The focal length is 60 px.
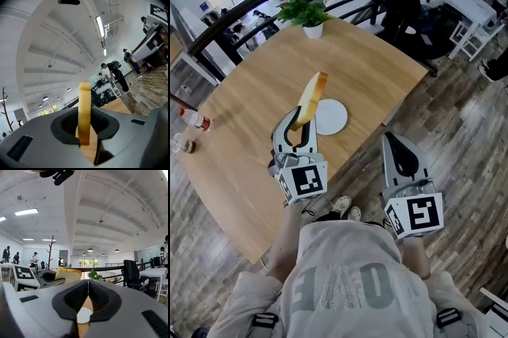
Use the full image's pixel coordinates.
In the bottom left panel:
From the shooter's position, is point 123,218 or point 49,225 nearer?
point 123,218

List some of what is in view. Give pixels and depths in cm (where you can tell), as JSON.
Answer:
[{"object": "bread", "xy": [68, 274], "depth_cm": 23.3}, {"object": "plate", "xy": [83, 317]}, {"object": "black chair", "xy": [131, 272], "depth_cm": 98.5}]

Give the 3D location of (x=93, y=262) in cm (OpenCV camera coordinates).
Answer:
(120.5, 103.9, 665.7)

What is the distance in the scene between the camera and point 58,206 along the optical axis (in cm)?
213.6

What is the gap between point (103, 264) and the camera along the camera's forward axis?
6615 mm

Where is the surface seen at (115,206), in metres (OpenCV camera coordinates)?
(1.452, -2.205, 1.887)

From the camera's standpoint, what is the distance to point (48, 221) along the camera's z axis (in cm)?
308.0

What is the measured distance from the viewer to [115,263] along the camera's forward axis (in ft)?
20.406

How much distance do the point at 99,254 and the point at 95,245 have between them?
1.160 meters

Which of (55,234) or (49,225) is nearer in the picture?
(49,225)

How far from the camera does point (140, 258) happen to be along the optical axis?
4.409m

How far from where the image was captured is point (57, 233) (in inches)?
184.90

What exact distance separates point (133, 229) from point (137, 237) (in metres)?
1.529

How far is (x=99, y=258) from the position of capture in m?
6.792

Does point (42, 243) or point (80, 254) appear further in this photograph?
point (80, 254)

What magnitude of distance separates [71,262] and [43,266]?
295.1cm

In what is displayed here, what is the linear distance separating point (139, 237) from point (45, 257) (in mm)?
9373

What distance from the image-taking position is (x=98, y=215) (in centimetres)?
274.7
